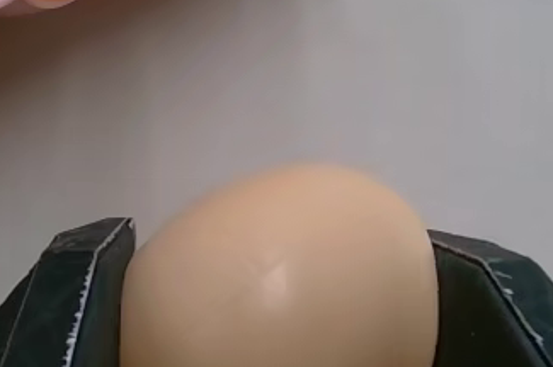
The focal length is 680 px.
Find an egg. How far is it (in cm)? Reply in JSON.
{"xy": [278, 315], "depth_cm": 7.5}
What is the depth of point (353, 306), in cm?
7.7
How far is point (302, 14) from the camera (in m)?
0.137
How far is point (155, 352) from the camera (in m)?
0.078
